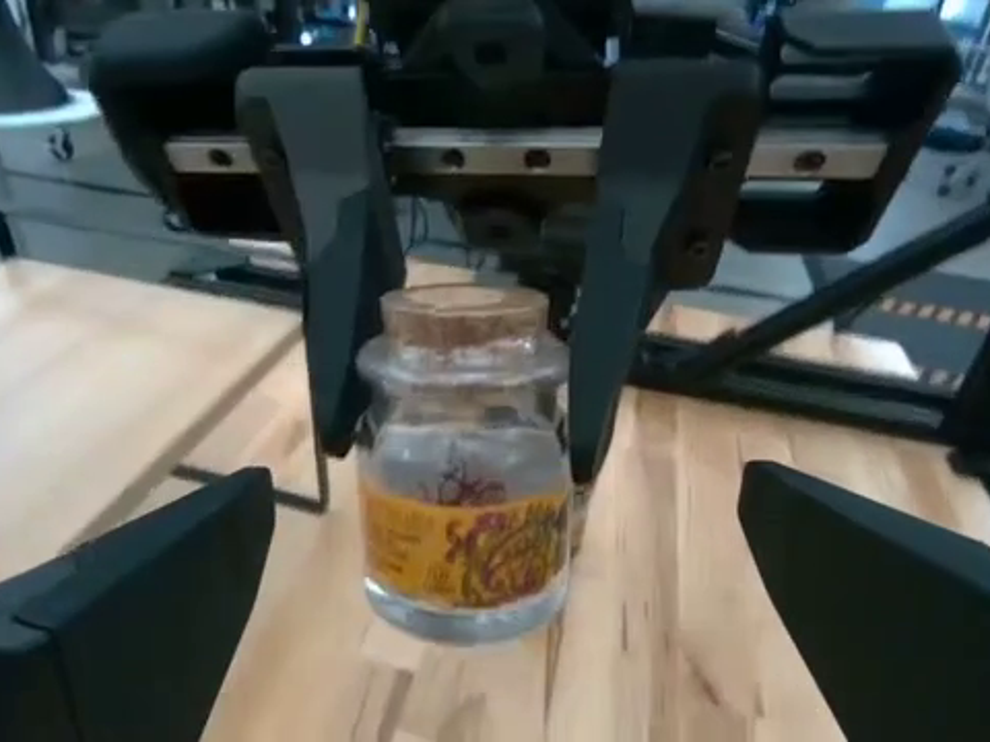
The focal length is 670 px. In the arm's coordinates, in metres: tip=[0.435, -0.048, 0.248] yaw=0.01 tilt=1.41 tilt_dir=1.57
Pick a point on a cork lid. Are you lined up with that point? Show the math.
Cork lid: pixel (444, 316)
Spot straight below the gripper: (517, 505)
Offset right in the picture ≈ -0.014 m
Offset up in the picture ≈ 0.010 m
Picture right, in the arm's axes = (cos(yaw), sin(yaw)) = (cos(0.01), sin(0.01)) = (1.000, 0.010)
Picture up, in the arm's axes = (-sin(yaw), cos(yaw)) = (-0.010, 1.000)
Move = offset right · picture right + offset up · picture up = -0.014 · (1.000, 0.010) + 0.010 · (-0.010, 1.000) = (-0.014, 0.010) m
New position = tip + move = (0.435, -0.048) + (-0.014, 0.010) = (0.421, -0.038) m
Length of the move = √((-0.014)² + 0.010²) = 0.017 m
Lined up (within 0.02 m)? 0.017 < 0.02, so yes
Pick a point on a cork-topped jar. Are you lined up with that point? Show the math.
Cork-topped jar: pixel (463, 363)
Spot straight below the gripper: (517, 505)
Offset right in the picture ≈ -0.010 m
Offset up in the picture ≈ 0.009 m
Picture right, in the arm's axes = (cos(yaw), sin(yaw)) = (cos(0.01), sin(0.01)) = (1.000, 0.010)
Picture up, in the arm's axes = (-sin(yaw), cos(yaw)) = (-0.010, 1.000)
Move = offset right · picture right + offset up · picture up = -0.010 · (1.000, 0.010) + 0.009 · (-0.010, 1.000) = (-0.010, 0.009) m
New position = tip + move = (0.435, -0.048) + (-0.010, 0.009) = (0.425, -0.039) m
Length of the move = √((-0.010)² + 0.009²) = 0.013 m
Lined up (within 0.02 m)? 0.013 < 0.02, so yes
